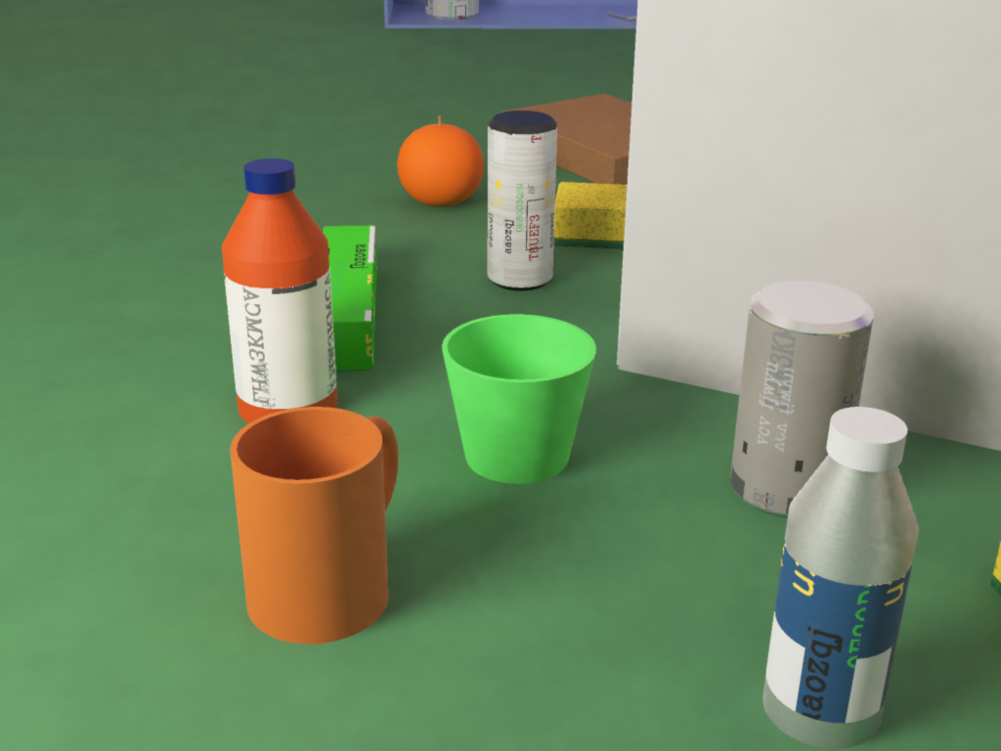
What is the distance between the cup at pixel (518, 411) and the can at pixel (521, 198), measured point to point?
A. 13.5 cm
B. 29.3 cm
B. 29.3 cm
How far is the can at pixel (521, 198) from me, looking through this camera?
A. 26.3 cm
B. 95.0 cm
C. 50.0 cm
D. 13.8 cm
B. 95.0 cm
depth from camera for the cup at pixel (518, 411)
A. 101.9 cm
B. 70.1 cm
B. 70.1 cm
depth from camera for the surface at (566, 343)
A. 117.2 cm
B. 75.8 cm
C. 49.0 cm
B. 75.8 cm
